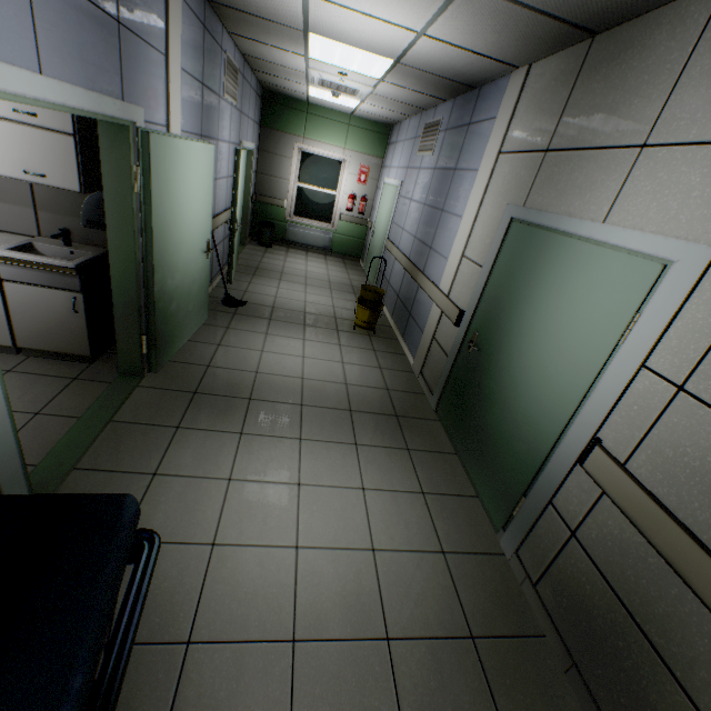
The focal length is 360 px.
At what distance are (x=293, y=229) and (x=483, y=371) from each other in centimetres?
749

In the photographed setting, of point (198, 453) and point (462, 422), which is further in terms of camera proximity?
point (462, 422)

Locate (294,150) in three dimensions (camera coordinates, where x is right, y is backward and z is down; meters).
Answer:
(-1.45, -8.49, -4.90)

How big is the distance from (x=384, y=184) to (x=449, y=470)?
705 cm

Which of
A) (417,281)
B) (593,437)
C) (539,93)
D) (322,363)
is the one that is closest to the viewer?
(593,437)

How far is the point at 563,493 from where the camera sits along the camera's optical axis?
2.14 metres

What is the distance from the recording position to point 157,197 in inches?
110

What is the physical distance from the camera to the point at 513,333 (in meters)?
2.81

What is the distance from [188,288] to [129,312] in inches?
33.9

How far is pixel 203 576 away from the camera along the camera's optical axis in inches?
77.5

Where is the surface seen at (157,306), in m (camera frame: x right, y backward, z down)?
(-1.76, -3.15, -0.44)

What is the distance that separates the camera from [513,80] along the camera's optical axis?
3.33 m

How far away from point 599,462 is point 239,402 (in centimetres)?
281

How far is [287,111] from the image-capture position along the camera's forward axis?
813 cm

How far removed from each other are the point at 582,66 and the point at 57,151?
12.7 ft

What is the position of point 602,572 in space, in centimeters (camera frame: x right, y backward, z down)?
(128, -184, 112)

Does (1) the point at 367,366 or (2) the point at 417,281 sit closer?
(1) the point at 367,366

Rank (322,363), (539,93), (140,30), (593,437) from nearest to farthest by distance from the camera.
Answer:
1. (593,437)
2. (140,30)
3. (539,93)
4. (322,363)

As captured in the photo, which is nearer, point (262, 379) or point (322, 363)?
point (262, 379)

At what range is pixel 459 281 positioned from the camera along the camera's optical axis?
3.89 meters

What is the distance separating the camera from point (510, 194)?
3162mm

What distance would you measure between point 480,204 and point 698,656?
11.6 feet

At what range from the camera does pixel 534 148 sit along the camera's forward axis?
9.56ft
